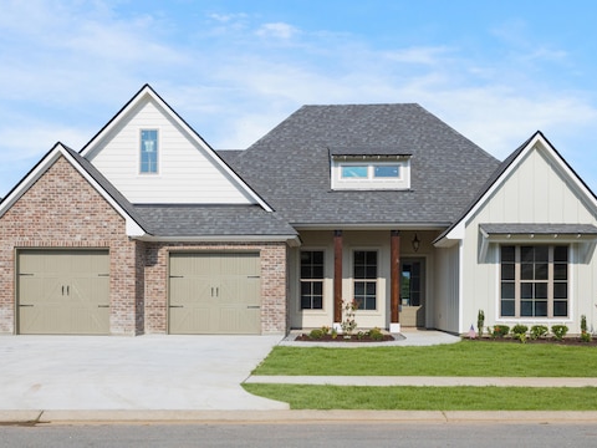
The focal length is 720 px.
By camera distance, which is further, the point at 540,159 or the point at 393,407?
the point at 540,159

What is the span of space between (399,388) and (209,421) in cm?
346

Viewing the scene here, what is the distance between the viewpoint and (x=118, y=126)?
22.6 meters

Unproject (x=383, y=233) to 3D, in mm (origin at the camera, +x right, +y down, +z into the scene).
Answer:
(2984, 327, 25112)

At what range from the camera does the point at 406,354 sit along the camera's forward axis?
1659cm

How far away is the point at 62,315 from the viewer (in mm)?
21236

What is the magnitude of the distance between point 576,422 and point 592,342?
11489 mm

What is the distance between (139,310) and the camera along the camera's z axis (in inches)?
841

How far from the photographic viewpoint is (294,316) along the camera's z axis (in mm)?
24985

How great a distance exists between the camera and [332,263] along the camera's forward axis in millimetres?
24991

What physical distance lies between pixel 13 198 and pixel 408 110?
14851 millimetres

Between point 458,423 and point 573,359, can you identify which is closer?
point 458,423

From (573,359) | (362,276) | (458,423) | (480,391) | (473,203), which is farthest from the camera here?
(362,276)

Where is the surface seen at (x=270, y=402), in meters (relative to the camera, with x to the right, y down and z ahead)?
(-0.40, 2.52, 10.10)

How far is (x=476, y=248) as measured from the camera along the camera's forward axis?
2135cm

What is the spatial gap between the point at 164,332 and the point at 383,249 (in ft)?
26.7

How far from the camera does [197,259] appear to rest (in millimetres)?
21954

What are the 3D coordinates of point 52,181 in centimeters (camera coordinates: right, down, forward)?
(-722, -126, 2092)

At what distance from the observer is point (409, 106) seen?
91.7ft

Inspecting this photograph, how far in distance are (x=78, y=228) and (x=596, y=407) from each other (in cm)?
1537

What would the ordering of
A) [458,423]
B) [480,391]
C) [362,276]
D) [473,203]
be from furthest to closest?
[362,276] > [473,203] > [480,391] > [458,423]

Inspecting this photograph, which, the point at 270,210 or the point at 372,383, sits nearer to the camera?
the point at 372,383

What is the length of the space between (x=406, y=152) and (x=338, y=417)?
16.1m
